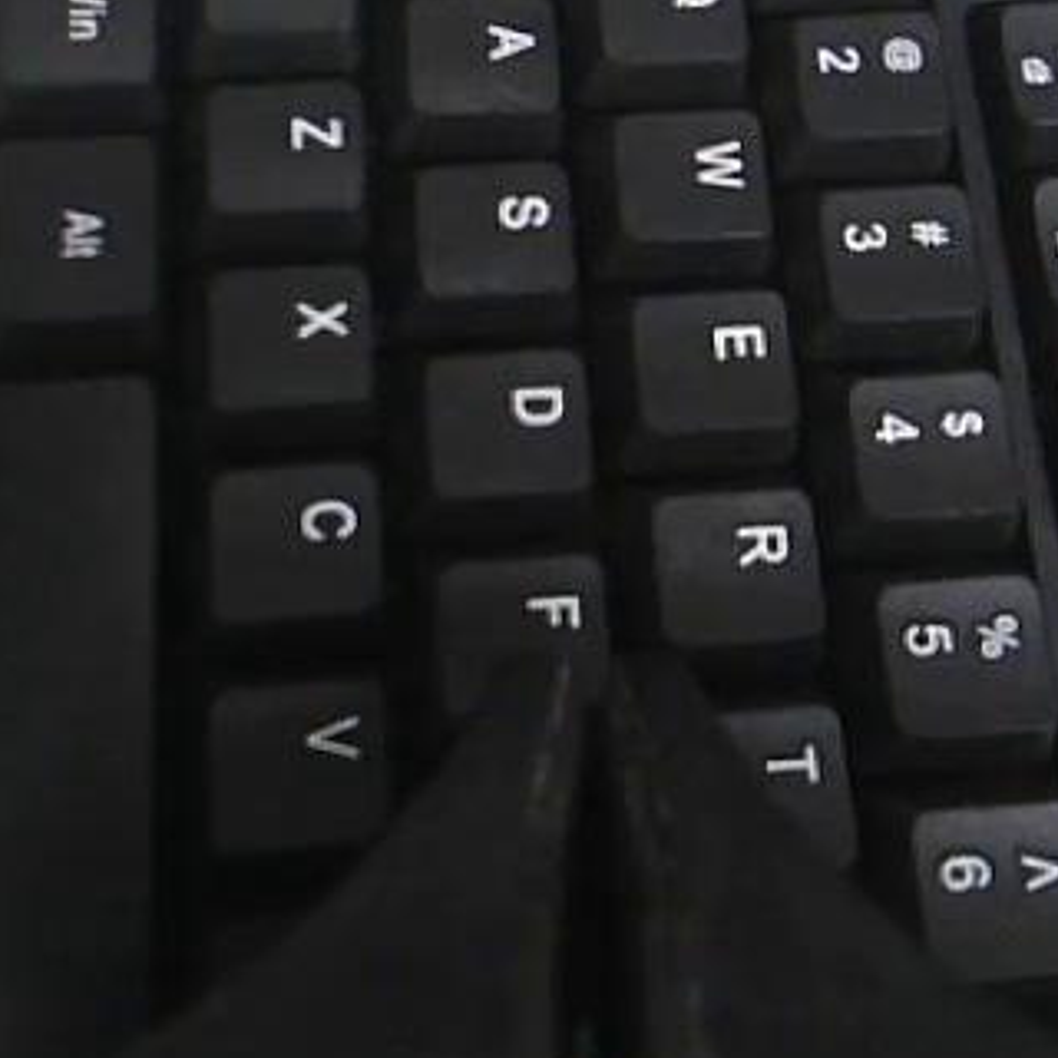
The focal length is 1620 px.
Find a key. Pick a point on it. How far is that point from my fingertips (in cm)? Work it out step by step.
Where the fingertips would meet: at (591, 859), depth ≈ 12.0 cm
Key: at (67, 206), depth ≈ 15.0 cm
Forward = object depth − fingertip depth = 15.0 − 12.0 = 3.0 cm
Right of the fingertips ≈ -4.8 cm
Down from the fingertips ≈ -5.2 cm
Total distance = √(forward² + right² + down²) = √(3.0² + (-4.8)² + (-5.2)²) = 7.7 cm
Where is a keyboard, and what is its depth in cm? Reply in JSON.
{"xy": [451, 180], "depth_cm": 15.2}
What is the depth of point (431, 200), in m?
0.15
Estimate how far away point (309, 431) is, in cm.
14.5
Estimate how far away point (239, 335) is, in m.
0.15
